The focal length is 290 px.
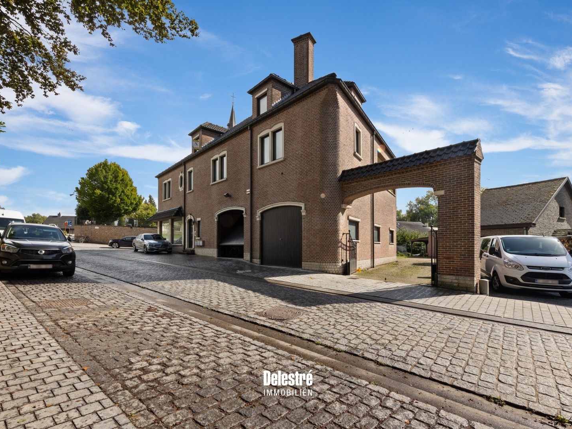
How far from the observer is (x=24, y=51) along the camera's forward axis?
8176 millimetres

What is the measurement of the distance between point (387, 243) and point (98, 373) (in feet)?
60.1

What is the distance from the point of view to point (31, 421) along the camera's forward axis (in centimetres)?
228

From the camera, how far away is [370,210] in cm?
1620

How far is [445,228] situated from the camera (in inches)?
355

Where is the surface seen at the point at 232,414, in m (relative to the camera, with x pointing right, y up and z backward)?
(-0.44, -1.66, -2.43)

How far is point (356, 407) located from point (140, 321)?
3.81 metres

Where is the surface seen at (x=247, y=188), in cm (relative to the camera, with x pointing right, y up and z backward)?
(-213, 146, -1622)

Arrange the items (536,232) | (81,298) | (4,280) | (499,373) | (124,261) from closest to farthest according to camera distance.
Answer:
(499,373), (81,298), (4,280), (124,261), (536,232)

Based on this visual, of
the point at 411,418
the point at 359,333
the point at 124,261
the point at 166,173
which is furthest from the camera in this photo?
the point at 166,173

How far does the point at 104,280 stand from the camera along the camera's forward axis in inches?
357

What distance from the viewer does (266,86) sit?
16.3m

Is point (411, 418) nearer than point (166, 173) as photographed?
Yes

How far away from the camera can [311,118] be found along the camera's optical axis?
12747 millimetres

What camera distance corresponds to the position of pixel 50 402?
2530 mm

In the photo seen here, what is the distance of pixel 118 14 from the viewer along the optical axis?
23.7 feet

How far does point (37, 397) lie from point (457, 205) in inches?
384

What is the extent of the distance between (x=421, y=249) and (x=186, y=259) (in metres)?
26.2

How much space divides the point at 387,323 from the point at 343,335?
113 cm

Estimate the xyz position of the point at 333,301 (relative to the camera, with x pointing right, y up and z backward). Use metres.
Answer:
(1.09, -2.02, -6.79)

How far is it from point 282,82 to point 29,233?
13126 mm

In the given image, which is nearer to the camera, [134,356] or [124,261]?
[134,356]

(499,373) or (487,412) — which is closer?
(487,412)
